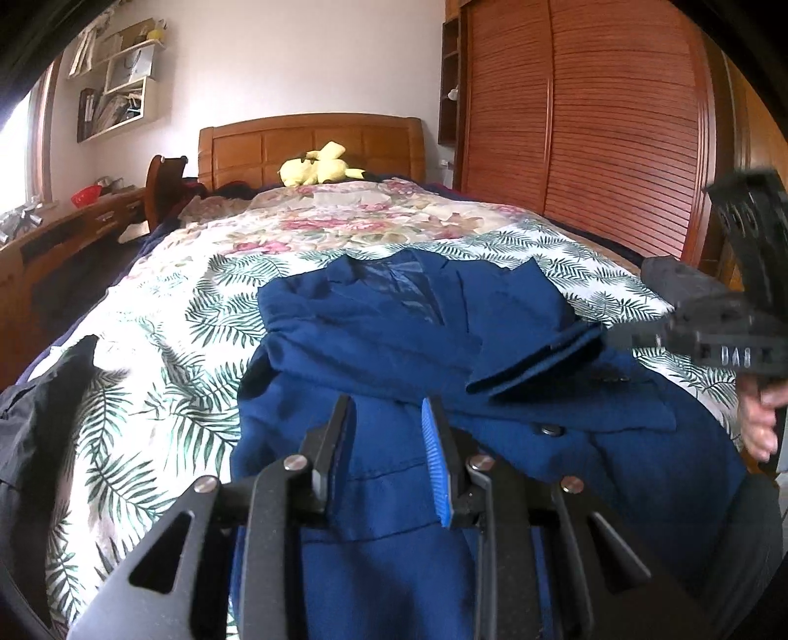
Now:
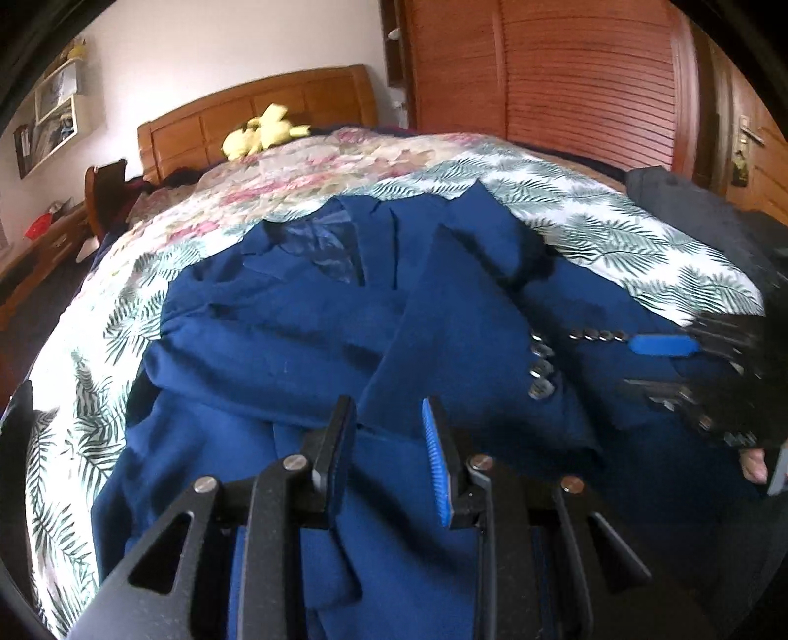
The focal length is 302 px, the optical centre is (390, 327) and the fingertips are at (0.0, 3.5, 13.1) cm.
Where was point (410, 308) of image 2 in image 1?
[485, 349]
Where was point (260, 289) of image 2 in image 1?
[355, 313]
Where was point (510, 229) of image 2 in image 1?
[555, 301]
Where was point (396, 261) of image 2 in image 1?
[466, 312]
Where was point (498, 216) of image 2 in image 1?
[547, 290]
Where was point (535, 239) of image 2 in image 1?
[569, 309]
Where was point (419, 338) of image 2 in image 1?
[494, 371]
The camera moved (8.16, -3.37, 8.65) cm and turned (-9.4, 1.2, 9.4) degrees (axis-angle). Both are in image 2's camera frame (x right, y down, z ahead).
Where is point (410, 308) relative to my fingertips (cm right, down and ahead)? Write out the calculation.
Same point in image 1: (485, 349)
Lens distortion: too large to triangulate
Depth by eye ≈ 20.1 cm
Right of the camera = (x − centre x) × depth ÷ focal length = (410 − 390) × 20.1 ÷ 302 = 1.3 cm
Down from the camera = (y − centre y) × depth ÷ focal length = (308 − 327) × 20.1 ÷ 302 = -1.3 cm
Offset = (right, down, depth) − fingertips = (1.3, -1.3, 20.1) − (0.0, 3.5, 13.1) = (1.3, -4.8, 7.0) cm
Is that point where the fingertips would close? no
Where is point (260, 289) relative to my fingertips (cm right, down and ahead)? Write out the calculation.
Same point in image 1: (355, 313)
Lens distortion: too large to triangulate
Depth by eye ≈ 30.1 cm
Right of the camera ≈ -13.9 cm
Down from the camera ≈ -4.0 cm
Offset = (right, down, depth) − fingertips = (-13.9, -4.0, 30.1) − (0.0, 3.5, 13.1) = (-13.9, -7.5, 17.0) cm
Is that point where the fingertips would close? no
